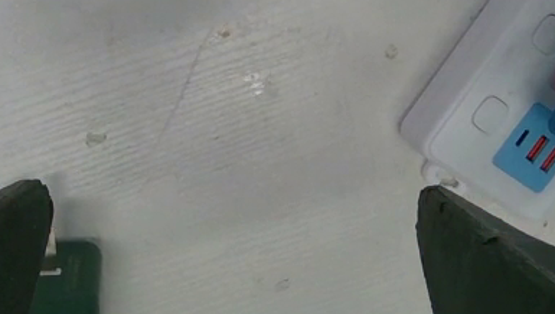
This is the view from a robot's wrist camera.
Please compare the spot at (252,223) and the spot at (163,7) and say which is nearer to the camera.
spot at (163,7)
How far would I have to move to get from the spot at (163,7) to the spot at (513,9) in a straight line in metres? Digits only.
0.146
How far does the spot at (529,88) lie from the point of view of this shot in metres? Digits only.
0.273
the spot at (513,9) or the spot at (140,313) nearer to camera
spot at (513,9)
